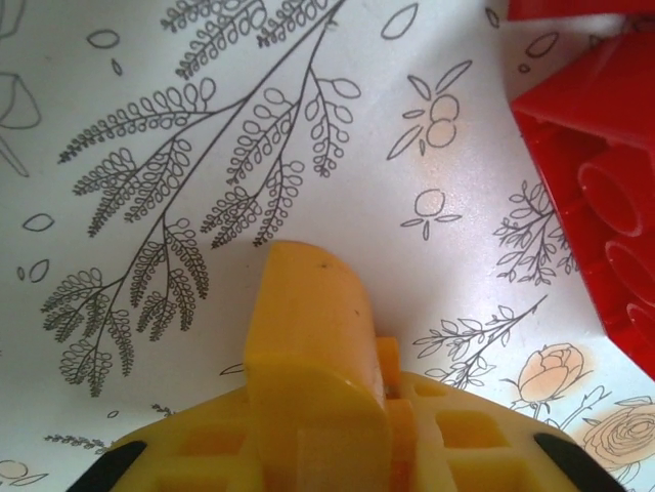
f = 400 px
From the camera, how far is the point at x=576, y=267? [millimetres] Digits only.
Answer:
83
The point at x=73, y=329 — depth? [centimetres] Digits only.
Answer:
8.2
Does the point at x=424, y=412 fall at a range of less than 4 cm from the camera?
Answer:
No.
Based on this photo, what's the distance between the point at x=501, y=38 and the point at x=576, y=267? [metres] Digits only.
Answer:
0.049
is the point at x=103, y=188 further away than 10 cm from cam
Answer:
No.
